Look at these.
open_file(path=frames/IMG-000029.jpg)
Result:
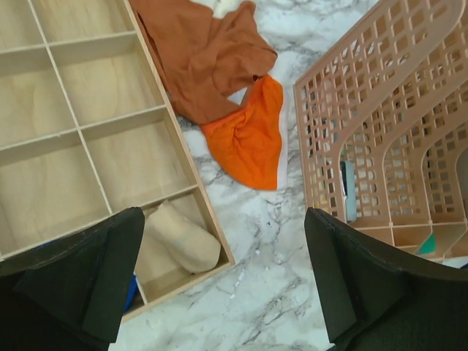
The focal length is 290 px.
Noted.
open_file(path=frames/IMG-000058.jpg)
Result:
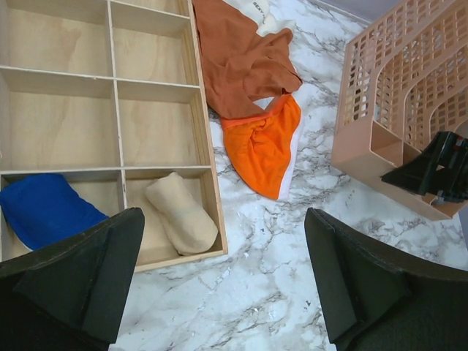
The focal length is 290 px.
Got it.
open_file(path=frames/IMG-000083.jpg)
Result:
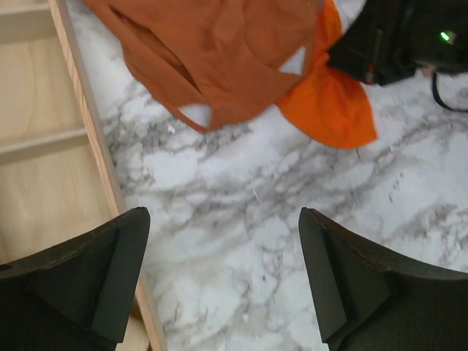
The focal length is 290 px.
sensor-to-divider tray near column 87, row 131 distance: 243mm
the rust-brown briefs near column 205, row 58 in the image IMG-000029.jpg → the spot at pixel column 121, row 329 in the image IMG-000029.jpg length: 381mm
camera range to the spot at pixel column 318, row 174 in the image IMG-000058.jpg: 522mm
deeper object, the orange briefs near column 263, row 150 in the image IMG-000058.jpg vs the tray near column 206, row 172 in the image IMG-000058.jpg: The orange briefs
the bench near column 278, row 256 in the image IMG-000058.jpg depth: 442mm
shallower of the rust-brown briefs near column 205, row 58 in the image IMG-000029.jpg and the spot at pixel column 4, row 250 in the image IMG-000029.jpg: The spot at pixel column 4, row 250 in the image IMG-000029.jpg
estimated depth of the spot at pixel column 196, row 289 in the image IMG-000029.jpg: 388mm
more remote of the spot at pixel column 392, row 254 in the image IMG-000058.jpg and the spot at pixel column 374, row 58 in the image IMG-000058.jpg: The spot at pixel column 374, row 58 in the image IMG-000058.jpg
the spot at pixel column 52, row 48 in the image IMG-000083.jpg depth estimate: 278mm
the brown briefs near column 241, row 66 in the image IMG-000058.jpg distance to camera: 450mm
